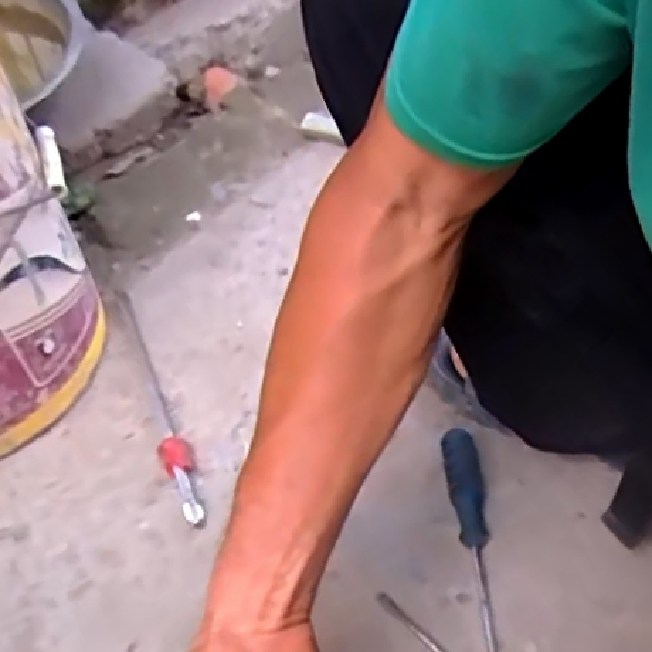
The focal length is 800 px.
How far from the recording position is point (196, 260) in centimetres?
84.2

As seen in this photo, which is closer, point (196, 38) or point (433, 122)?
point (433, 122)

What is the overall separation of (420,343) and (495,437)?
0.953ft

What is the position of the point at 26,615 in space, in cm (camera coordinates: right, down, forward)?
(-22.6, 21.9, 60.9)

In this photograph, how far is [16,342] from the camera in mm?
638

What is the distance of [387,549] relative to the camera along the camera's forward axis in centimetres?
60.9

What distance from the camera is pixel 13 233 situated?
0.597m

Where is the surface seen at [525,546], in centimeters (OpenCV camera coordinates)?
(15.5, 17.2, 61.2)

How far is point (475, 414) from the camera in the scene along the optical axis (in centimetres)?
67.8

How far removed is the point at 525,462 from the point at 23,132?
476 mm

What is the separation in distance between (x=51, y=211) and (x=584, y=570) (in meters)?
0.503

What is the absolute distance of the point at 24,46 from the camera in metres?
1.117

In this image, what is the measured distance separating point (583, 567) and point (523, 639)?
7.6 cm

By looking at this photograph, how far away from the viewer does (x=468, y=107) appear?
326 mm

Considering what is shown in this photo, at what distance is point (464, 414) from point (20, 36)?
2.669ft

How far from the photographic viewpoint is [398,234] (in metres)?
0.386

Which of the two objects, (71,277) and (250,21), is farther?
(250,21)

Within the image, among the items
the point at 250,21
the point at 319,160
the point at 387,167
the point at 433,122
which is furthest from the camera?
the point at 250,21

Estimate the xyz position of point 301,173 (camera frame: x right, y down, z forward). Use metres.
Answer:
(-0.026, -0.164, 0.869)

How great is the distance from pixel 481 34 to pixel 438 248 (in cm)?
11.8

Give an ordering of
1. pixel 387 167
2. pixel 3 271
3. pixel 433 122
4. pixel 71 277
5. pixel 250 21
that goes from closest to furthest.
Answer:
1. pixel 433 122
2. pixel 387 167
3. pixel 3 271
4. pixel 71 277
5. pixel 250 21

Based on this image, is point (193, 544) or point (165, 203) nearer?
point (193, 544)

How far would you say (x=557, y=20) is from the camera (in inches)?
11.30
